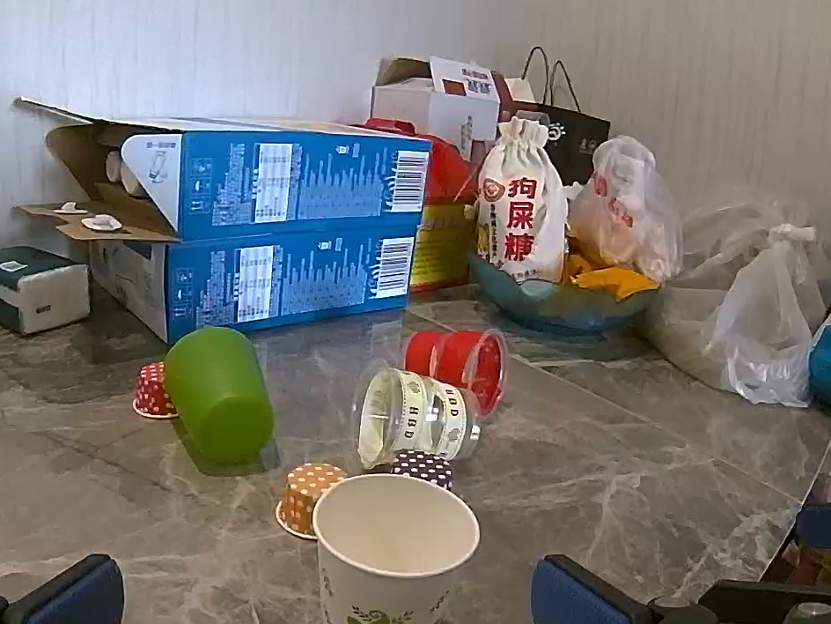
(1) If the green cup seen at <216, 384> were stacked directly on top of the white paper cup seen at <396, 539>, which way would the green cup seen at <216, 384> have to shift sideways in the image: right or left? Format: JSON
Solution: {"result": "right"}
(2) With x increasing to the right across the image, is the x-coordinate of the green cup seen at <216, 384> less than that of the white paper cup seen at <396, 539>? Format: JSON
Solution: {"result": "yes"}
